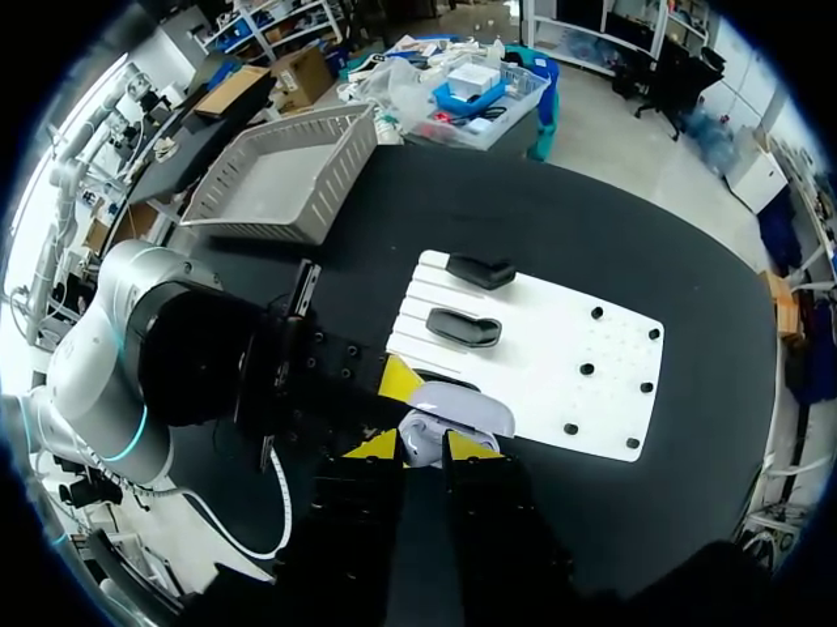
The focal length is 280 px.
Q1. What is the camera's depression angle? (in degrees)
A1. 70 degrees.

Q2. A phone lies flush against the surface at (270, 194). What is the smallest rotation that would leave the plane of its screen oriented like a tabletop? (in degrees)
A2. 0 degrees.

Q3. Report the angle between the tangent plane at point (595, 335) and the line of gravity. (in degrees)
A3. 90 degrees.

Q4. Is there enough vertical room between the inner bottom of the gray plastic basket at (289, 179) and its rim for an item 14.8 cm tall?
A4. No.

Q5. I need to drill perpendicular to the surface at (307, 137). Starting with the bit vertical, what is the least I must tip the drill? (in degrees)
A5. 83 degrees.

